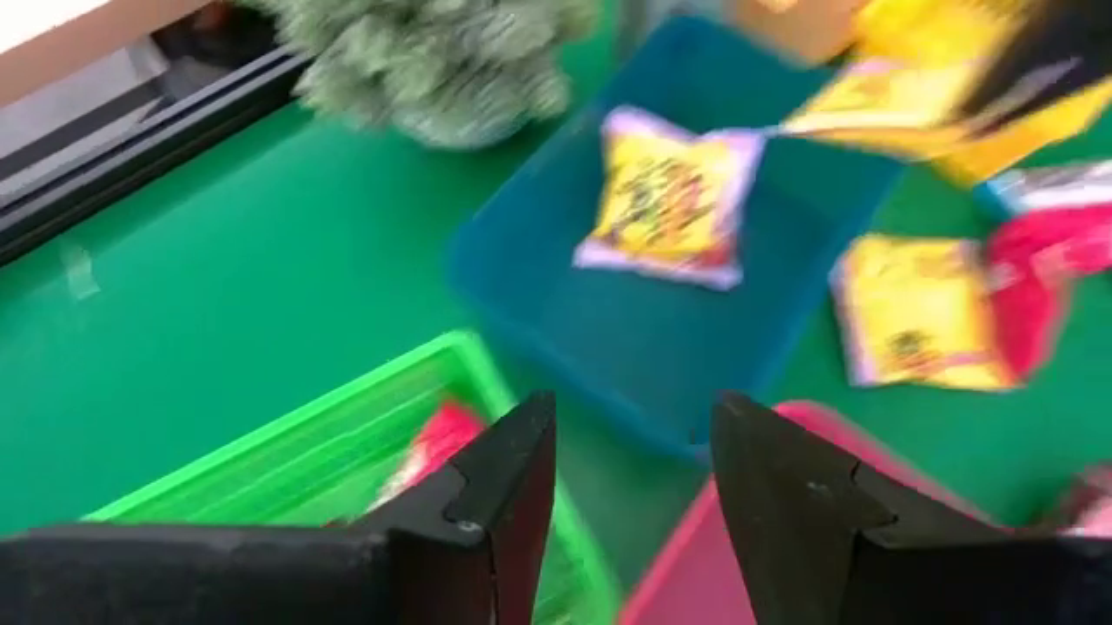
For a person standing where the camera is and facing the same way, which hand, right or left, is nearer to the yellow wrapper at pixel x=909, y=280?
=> Right
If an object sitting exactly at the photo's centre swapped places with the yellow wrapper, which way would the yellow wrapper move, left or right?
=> Left
